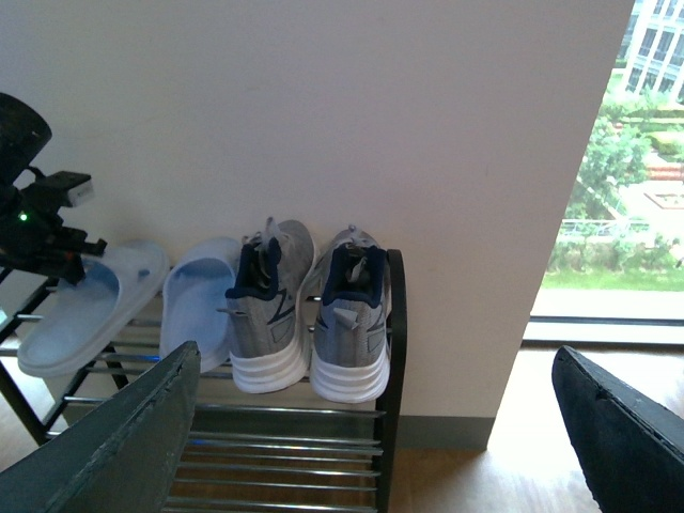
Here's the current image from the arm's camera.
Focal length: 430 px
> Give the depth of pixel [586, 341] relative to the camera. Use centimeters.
125.0 cm
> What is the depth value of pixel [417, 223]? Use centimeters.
58.6 cm
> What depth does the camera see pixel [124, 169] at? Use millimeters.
555 mm
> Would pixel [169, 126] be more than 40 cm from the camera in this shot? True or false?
true
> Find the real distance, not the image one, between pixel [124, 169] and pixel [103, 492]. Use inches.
22.5 in
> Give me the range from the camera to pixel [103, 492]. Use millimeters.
65 mm
